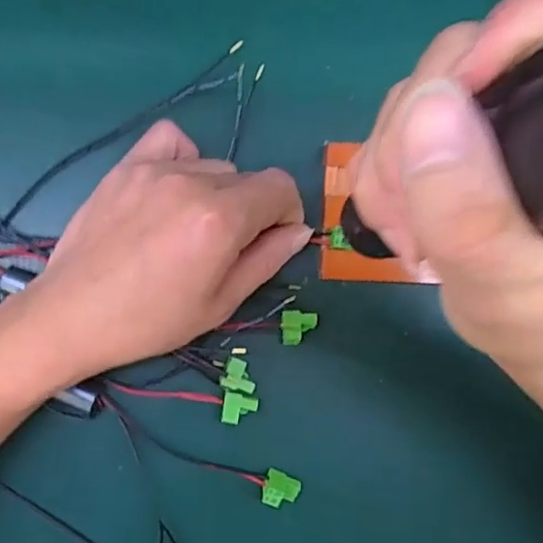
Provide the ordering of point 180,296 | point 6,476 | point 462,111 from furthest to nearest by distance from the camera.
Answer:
1. point 6,476
2. point 180,296
3. point 462,111

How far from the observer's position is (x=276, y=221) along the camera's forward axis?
0.298m

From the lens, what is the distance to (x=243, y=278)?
0.979ft

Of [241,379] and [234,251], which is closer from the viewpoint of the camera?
[234,251]

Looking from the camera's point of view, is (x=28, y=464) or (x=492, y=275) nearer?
(x=492, y=275)

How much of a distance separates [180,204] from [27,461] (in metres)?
0.173

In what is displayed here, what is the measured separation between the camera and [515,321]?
0.168 metres

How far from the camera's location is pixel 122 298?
0.259 meters

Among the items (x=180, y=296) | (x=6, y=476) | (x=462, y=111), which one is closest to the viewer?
(x=462, y=111)

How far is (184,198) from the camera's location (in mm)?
267

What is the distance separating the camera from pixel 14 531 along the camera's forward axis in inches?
12.31

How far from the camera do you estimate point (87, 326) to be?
0.259m

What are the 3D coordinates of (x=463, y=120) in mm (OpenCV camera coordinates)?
(40, -32, 141)

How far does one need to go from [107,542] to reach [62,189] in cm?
19.6

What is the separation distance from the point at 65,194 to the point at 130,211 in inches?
3.12

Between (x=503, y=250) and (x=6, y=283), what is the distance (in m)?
0.252

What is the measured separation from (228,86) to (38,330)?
162mm

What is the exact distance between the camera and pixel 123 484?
0.329 metres

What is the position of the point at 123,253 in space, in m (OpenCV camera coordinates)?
(-0.066, -0.008, 0.264)

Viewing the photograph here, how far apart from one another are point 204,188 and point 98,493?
18.1 centimetres

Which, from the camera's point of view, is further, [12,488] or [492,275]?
[12,488]

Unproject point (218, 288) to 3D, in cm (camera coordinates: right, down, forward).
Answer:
(-2.5, 0.8, 28.0)

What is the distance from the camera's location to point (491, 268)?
5.85 inches
